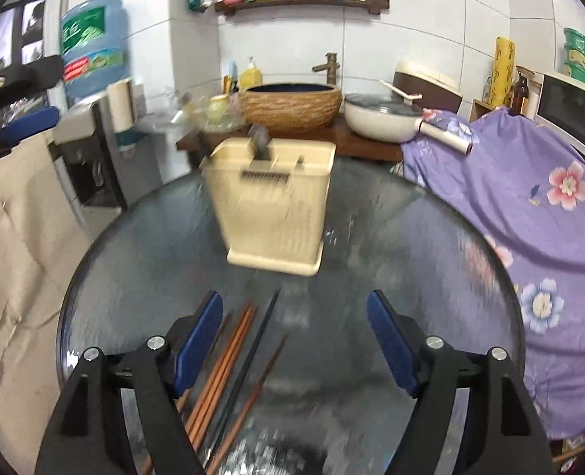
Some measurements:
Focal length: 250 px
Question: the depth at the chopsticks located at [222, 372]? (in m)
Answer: 0.228 m

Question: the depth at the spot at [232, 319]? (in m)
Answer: 0.285 m

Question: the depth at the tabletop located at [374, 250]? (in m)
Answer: 0.372 m

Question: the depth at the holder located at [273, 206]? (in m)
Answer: 0.274 m

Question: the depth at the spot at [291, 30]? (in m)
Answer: 0.821 m

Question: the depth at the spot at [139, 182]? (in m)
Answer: 0.838 m

